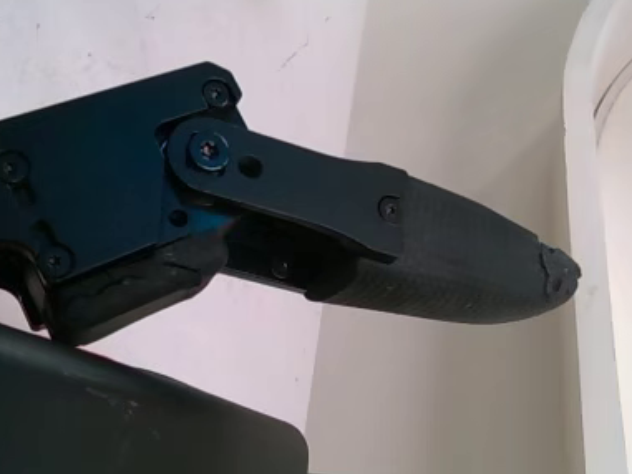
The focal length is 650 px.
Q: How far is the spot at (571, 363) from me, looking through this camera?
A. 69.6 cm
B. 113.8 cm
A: A. 69.6 cm
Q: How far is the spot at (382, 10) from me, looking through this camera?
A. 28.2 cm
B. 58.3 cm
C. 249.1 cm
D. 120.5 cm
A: D. 120.5 cm
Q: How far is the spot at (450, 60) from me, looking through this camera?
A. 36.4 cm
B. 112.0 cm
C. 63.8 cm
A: B. 112.0 cm
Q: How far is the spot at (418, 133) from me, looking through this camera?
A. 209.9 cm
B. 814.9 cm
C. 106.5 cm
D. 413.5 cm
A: C. 106.5 cm
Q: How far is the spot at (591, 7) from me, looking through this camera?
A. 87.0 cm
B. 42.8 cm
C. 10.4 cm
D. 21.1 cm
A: A. 87.0 cm
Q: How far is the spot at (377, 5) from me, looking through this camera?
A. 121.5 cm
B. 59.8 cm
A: A. 121.5 cm
